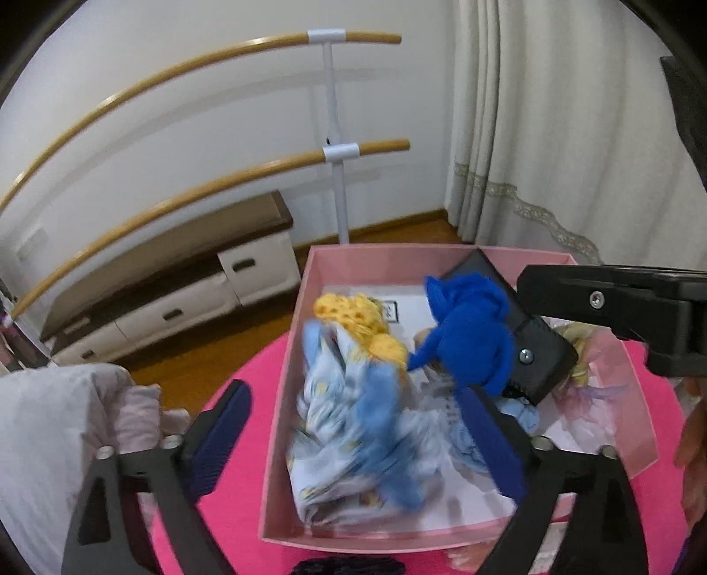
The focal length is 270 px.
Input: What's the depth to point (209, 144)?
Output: 88 centimeters
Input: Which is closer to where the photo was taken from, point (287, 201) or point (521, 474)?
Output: point (521, 474)
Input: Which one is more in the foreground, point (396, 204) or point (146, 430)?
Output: point (146, 430)
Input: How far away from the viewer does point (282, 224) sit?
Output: 93 centimeters
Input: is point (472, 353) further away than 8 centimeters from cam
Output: yep
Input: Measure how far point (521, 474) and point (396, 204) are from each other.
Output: 162 centimeters
